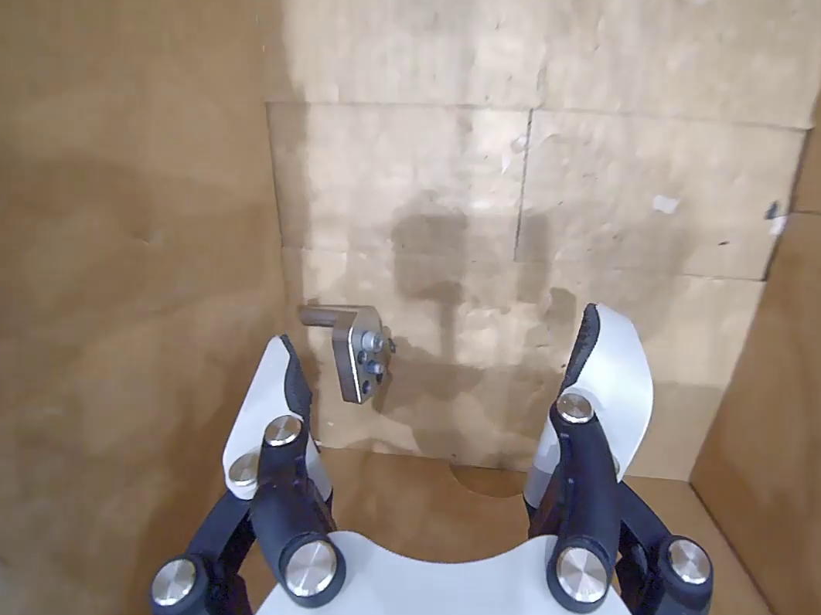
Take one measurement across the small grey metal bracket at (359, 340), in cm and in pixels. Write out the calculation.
Physical size: about 2.9 cm
Edge pixels: (333, 354), (386, 326)
Size in pixels = sqrt((386 - 333)^2 + (354 - 326)^2) = 60 px
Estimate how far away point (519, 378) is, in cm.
19.1
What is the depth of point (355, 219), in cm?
16.8
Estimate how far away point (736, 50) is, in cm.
13.2
